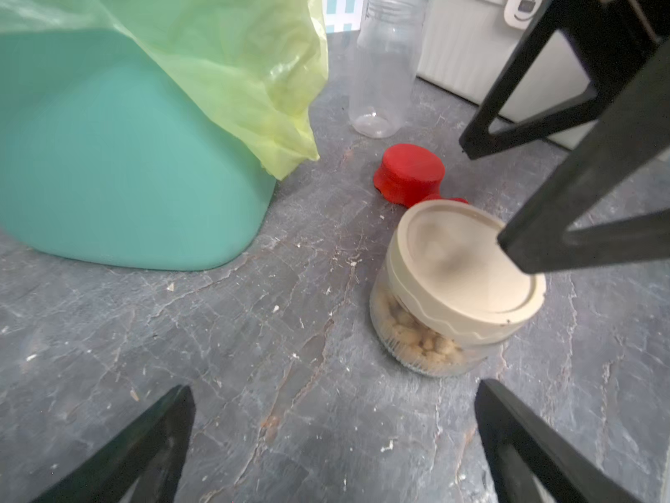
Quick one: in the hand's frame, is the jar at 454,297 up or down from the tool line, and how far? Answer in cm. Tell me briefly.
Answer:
0.8 cm up in the tool frame.
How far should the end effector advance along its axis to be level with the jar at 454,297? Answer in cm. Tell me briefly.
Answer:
Close to 4.4 cm.
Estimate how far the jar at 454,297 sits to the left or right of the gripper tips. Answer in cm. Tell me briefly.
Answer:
Just about 5.7 cm to the right.
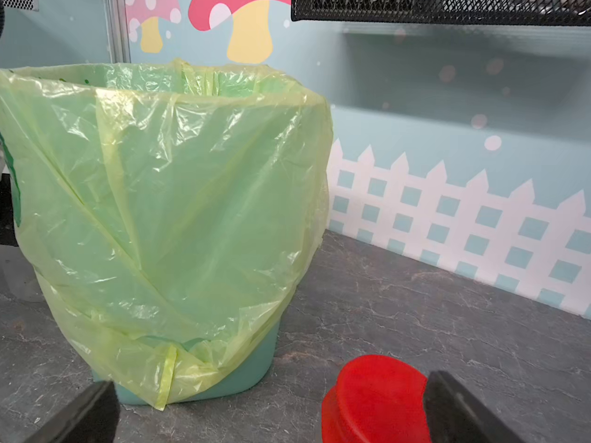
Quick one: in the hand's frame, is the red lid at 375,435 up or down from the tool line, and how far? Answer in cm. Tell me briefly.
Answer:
7.0 cm down in the tool frame.
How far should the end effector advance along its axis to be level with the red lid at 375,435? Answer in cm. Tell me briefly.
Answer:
Close to 3.5 cm.
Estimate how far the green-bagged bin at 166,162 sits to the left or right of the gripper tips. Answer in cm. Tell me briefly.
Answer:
Just about 5.3 cm to the left.
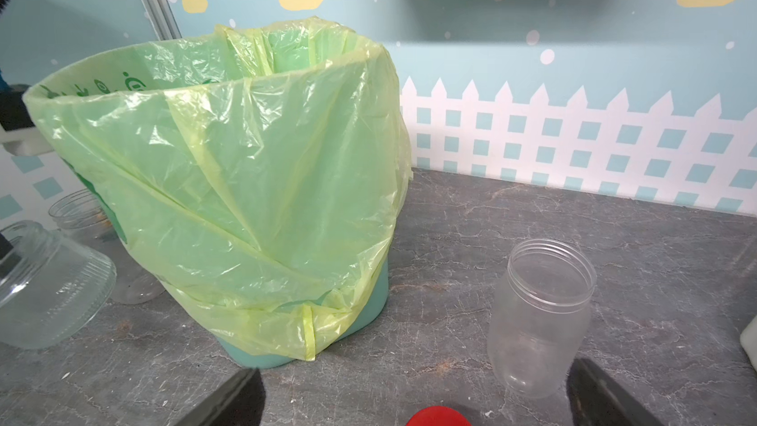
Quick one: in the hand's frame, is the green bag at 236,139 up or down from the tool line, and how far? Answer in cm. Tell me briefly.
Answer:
5.1 cm up in the tool frame.
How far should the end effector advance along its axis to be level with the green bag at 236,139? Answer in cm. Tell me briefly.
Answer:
Close to 10.1 cm.
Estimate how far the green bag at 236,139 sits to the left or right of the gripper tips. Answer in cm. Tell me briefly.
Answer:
Just about 9.4 cm to the left.
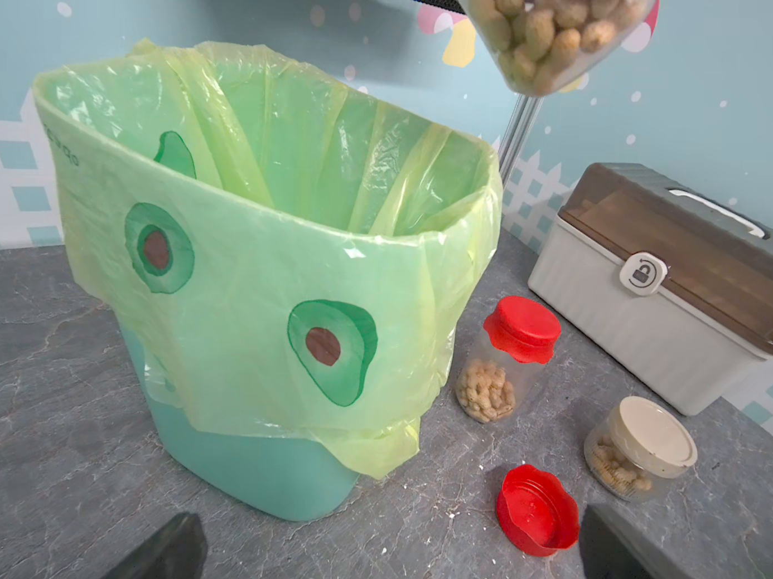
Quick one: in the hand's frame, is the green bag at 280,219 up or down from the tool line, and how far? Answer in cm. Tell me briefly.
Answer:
6.1 cm up in the tool frame.
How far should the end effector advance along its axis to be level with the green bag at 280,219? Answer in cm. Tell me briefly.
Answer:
Close to 6.5 cm.
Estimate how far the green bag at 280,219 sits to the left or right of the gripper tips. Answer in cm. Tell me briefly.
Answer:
Just about 3.6 cm to the left.
